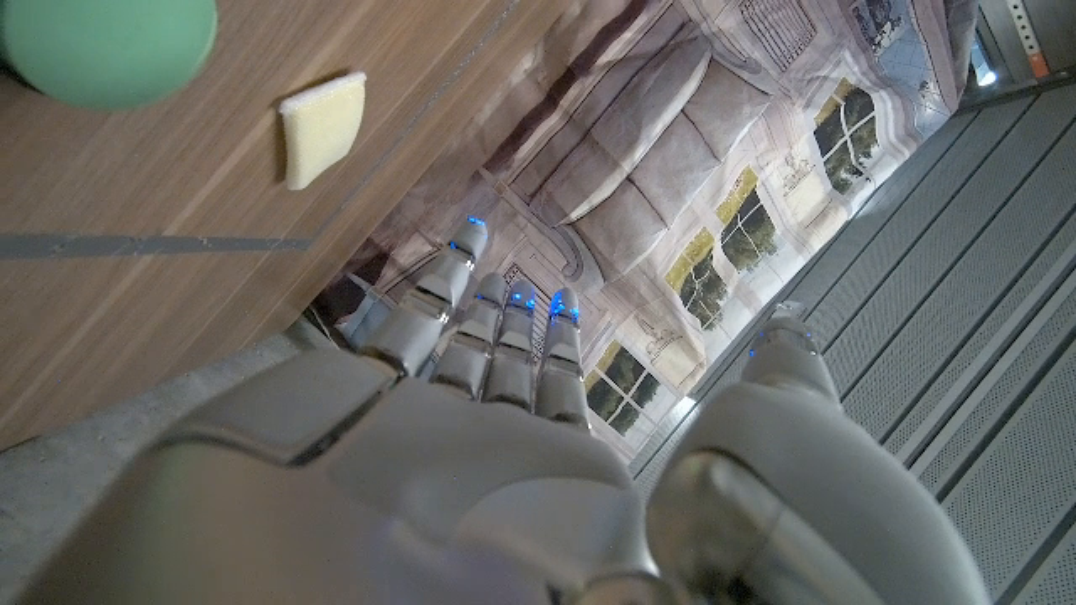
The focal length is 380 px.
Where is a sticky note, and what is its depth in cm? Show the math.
Position in the image: (320, 125)
Edge pixels: (283, 135), (358, 127)
Apparent size = √((358 − 283)² + (135 − 127)²) = 75 px
Actual size ≈ 6.8 cm
Distance from the camera = focal length × actual size ÷ apparent size = 380 × 6.8 ÷ 75 = 34.5 cm
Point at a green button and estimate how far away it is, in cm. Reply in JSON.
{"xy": [103, 47], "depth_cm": 13.7}
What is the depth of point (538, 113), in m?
0.79
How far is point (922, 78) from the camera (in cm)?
100.2
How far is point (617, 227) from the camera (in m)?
0.82
